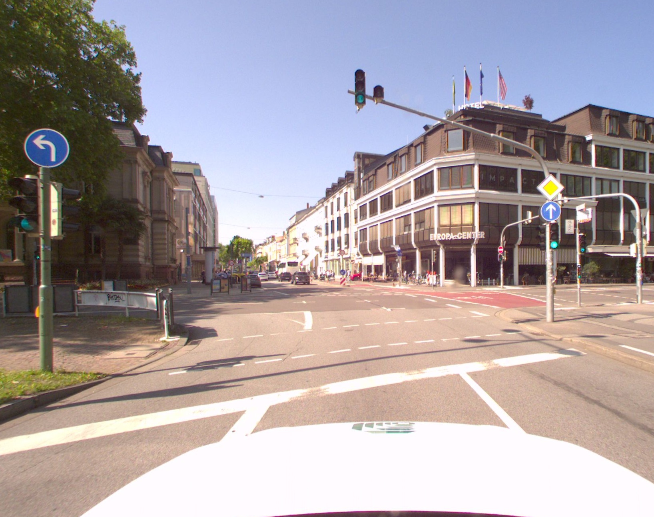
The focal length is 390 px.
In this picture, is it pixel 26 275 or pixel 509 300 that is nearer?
pixel 509 300

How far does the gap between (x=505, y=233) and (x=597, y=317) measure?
2326 cm

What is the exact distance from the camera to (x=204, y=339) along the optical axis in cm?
1020

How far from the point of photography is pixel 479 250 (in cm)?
3575

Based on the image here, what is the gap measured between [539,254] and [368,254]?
2530 cm

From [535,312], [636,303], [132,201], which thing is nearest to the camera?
[535,312]

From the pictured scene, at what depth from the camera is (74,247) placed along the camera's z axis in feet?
115

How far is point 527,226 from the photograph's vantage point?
32827mm

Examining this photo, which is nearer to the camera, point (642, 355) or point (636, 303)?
point (642, 355)

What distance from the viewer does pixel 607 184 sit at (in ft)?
119

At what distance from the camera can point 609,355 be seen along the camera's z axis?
6532 millimetres

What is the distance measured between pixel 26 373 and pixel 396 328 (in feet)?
25.0

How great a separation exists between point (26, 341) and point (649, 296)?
85.5ft

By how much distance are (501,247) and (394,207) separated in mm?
14609

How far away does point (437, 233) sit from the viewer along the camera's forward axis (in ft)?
110

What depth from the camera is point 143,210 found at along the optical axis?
1533 inches

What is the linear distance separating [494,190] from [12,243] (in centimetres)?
3686

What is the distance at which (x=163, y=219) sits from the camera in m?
42.2

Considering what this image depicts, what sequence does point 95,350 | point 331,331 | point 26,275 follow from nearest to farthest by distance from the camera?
point 95,350 → point 331,331 → point 26,275

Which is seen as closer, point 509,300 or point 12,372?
point 12,372

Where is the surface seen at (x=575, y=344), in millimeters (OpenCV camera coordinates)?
(5476, 1842, 7766)

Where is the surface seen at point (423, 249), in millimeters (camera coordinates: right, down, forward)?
(9779, -882, 37504)

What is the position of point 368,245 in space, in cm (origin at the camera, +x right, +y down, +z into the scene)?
(589, -168, 5148)
